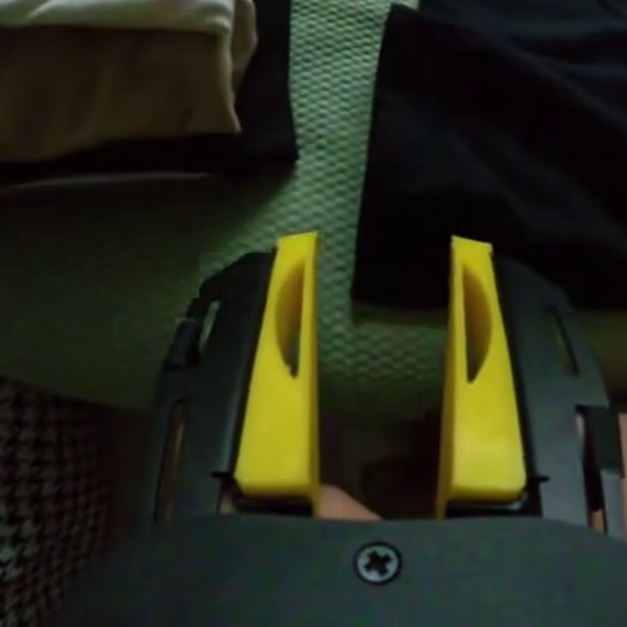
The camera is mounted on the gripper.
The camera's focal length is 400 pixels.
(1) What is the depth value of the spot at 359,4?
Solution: 0.272 meters or so.
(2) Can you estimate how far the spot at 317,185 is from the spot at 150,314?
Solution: Straight line: 0.145 meters.
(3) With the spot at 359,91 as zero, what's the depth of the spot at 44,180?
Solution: Approximately -0.041 meters.
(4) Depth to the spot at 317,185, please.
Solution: The spot at 317,185 sits about 0.264 meters away.
